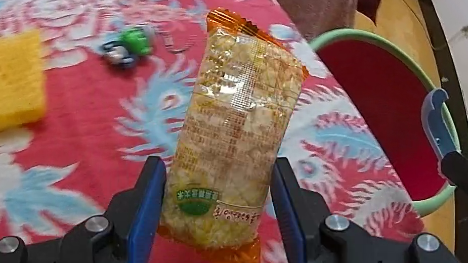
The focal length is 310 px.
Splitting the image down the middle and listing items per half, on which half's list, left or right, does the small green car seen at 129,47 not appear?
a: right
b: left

a

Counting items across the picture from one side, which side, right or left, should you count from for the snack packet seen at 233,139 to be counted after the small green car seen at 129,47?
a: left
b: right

a

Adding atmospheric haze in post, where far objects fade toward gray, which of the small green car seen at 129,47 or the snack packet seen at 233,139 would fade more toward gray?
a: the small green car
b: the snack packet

a

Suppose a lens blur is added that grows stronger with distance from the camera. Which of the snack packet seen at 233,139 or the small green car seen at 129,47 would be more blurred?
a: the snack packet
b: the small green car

b

